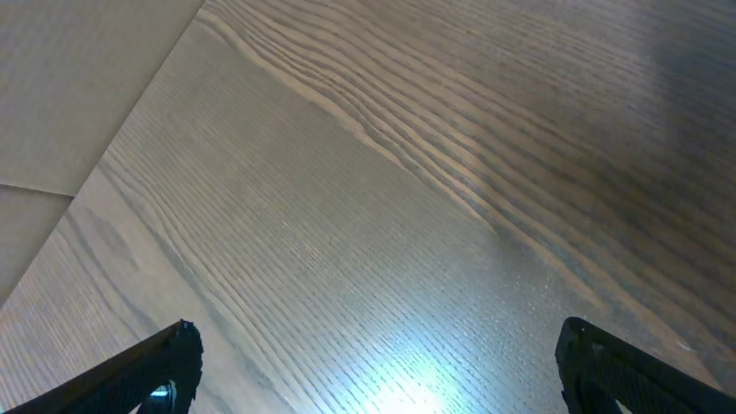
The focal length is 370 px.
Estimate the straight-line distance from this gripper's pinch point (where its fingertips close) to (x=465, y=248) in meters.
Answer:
0.163

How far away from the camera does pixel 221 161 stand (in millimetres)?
338

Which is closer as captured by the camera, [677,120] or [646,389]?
[646,389]

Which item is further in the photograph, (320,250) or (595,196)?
(320,250)

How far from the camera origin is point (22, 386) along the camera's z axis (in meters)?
0.389

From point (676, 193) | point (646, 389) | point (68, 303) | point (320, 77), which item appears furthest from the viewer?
point (68, 303)

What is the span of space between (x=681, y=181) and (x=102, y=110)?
0.491 m

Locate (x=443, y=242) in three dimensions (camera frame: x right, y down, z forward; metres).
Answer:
(0.049, 0.023, 0.252)

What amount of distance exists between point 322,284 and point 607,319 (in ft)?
0.605

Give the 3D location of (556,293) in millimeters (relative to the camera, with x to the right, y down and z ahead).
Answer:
(111, 51, 222)

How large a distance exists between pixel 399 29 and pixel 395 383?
26.1 centimetres

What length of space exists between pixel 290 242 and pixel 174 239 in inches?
5.01

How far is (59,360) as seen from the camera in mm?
375

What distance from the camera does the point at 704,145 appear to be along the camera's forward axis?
0.207 meters

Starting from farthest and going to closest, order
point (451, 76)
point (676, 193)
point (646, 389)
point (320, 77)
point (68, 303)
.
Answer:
1. point (68, 303)
2. point (320, 77)
3. point (451, 76)
4. point (676, 193)
5. point (646, 389)

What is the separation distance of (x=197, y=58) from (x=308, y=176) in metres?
0.192

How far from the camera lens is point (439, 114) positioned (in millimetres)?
268

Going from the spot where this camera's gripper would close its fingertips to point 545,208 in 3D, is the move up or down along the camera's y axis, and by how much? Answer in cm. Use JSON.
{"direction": "up", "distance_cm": 3.3}

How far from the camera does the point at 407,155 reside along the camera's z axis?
272mm

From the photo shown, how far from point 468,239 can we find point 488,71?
0.388 ft

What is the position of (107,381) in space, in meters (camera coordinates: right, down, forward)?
(-0.048, 0.032, 0.068)

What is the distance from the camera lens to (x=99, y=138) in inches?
15.54

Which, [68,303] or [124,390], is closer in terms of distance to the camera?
[124,390]

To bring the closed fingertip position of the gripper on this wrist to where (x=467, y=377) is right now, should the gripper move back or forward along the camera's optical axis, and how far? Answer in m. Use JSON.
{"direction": "forward", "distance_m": 0.137}

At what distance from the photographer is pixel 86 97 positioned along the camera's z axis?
1.196 feet

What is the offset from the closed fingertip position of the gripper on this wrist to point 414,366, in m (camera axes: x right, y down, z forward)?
(0.030, 0.070, 0.150)

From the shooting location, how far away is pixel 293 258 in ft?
0.960
